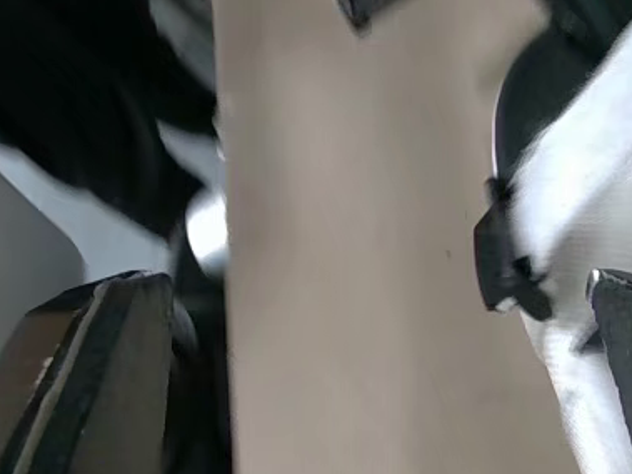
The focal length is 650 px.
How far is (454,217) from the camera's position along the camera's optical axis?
18.3 centimetres

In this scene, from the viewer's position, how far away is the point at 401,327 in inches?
7.16

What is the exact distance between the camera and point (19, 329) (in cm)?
7.5

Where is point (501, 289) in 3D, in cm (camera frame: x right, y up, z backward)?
(3.4, -1.0, -11.9)

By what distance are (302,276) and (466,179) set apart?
0.193 feet

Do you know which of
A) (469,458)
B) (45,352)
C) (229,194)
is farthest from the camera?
(229,194)

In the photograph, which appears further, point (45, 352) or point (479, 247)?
point (479, 247)

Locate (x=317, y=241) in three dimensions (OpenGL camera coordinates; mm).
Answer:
(0, -1, -207)

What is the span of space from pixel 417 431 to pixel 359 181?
0.078 metres

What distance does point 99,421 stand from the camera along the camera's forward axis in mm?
65

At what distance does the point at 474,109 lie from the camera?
19.0cm

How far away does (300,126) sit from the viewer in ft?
0.743

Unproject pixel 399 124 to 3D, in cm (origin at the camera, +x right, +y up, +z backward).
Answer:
(2.6, 3.5, -20.3)

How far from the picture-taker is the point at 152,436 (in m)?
0.082

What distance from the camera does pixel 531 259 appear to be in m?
0.116

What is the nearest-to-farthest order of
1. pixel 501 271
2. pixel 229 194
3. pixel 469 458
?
pixel 501 271, pixel 469 458, pixel 229 194

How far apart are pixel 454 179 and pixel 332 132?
0.049 meters

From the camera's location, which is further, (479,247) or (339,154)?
(339,154)

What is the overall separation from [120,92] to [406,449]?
0.781m

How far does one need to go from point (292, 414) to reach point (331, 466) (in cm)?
2.0

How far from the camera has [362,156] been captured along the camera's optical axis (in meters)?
0.208
